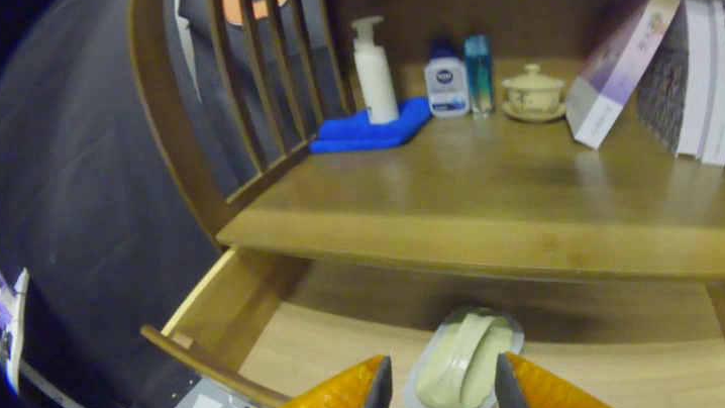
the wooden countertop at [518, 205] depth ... 225 mm
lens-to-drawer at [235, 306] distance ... 302 mm
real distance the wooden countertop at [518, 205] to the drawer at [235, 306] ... 289 mm
